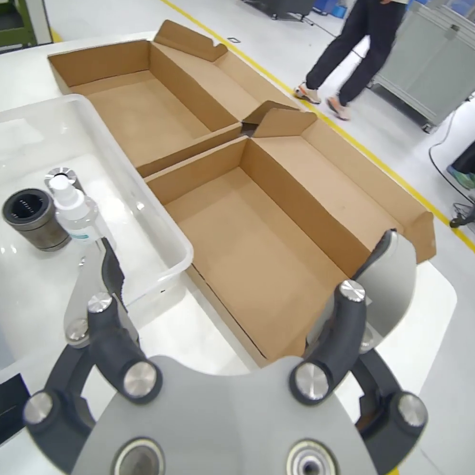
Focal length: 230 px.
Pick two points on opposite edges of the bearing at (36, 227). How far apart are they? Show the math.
Real size: about 7.9 cm
Endpoints: (19, 190), (47, 250)
Size in pixels = sqrt((47 - 19)^2 + (250 - 190)^2) = 66 px
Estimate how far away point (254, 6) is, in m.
2.86
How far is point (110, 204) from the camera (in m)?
0.35
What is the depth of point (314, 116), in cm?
51.3
